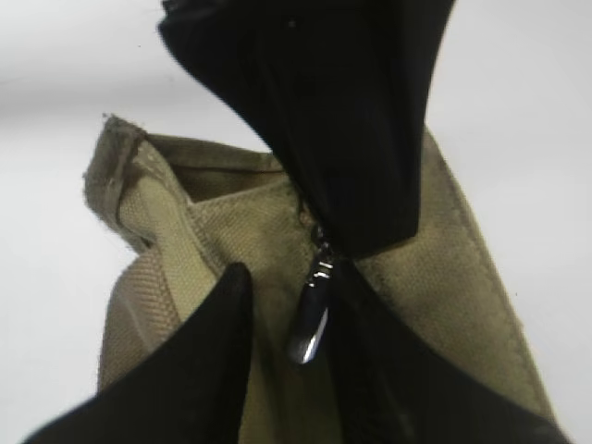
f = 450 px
Input: Which one is closer to the lens, the spot at pixel (18,153) or the zipper at (310,319), in this image?
Output: the zipper at (310,319)
Input: Which one is closer to the lens, the spot at pixel (480,276) or the spot at pixel (348,31), in this image?
Output: the spot at pixel (348,31)
Input: Which one is closer to the lens, the spot at pixel (30,316) or the spot at pixel (240,215), in this image?
Output: the spot at pixel (240,215)
Input: Which one is closer to the lens, the spot at pixel (117,157) or the spot at pixel (74,275), in this image?
Output: the spot at pixel (117,157)
Input: Based on this photo, what's the distance between the spot at pixel (348,31) and the zipper at (310,319) in m? No need to be exact.
Output: 0.07 m
Input: Can you estimate how far the spot at pixel (240,215) is from the spot at pixel (117,157) in m? No need to be exact.
Output: 0.04 m
